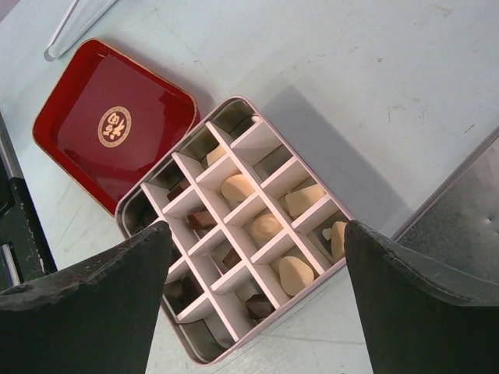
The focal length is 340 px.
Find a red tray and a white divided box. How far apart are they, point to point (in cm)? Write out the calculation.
Red tray: pixel (118, 114), depth: about 43.9 cm
White divided box: pixel (214, 280), depth: about 30.6 cm
Gap in the image plane: about 23.1 cm
Depth gap = 43.9 - 30.6 = 13.3 cm
Straight-line distance = sqrt(gap in the image plane^2 + depth gap^2) = sqrt(23.1^2 + 13.3^2) = 26.7 cm
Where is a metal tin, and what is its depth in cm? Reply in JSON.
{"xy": [497, 225], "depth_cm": 26.7}
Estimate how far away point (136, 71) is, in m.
0.440
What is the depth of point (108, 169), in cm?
42.9
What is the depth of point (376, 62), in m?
0.328
